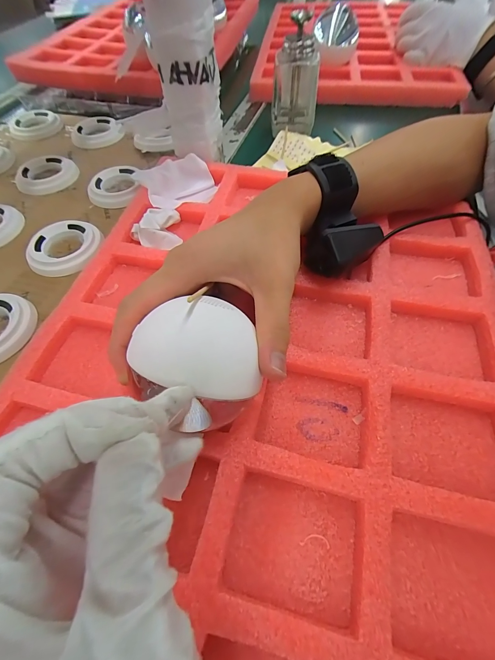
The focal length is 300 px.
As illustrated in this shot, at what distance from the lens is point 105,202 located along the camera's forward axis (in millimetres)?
332

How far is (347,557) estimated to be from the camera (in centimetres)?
15.4

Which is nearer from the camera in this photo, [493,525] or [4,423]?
[493,525]

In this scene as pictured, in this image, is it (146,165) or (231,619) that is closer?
(231,619)

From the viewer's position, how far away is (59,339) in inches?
8.78

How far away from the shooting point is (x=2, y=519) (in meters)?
0.07

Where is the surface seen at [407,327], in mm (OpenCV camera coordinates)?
(123, -2, 228)

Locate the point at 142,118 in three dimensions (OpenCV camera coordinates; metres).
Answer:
(-0.111, -0.224, 0.314)

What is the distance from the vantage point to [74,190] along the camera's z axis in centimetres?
35.9

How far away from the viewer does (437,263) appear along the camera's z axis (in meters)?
0.26

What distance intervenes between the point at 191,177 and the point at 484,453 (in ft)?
1.15

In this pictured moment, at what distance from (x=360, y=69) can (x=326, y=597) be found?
0.70 m

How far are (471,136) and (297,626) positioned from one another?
1.243 feet

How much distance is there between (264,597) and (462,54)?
726 mm

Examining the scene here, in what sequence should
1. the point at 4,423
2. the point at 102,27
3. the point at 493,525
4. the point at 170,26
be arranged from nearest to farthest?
the point at 493,525 → the point at 4,423 → the point at 170,26 → the point at 102,27

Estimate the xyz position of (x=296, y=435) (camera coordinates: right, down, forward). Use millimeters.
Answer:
(31, 67, 189)

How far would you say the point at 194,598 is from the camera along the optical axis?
136 mm

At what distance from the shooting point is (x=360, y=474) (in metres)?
0.16

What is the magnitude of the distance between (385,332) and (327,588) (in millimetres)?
153

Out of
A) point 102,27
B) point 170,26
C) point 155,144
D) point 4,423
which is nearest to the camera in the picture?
point 4,423

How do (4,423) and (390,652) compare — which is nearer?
(390,652)

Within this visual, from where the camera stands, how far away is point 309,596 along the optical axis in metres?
0.15

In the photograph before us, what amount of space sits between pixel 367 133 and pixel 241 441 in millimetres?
532
